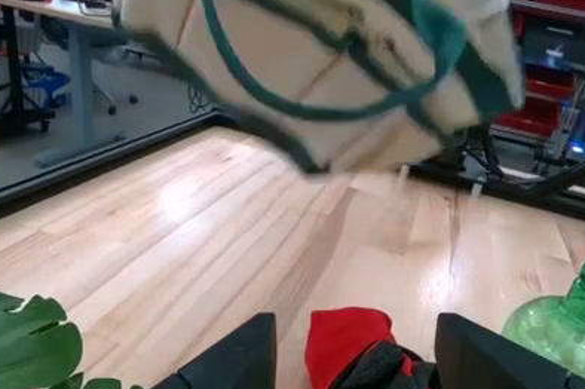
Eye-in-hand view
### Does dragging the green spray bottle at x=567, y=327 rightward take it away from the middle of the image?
yes

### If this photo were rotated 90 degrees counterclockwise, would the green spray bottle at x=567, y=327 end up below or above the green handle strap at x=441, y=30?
above

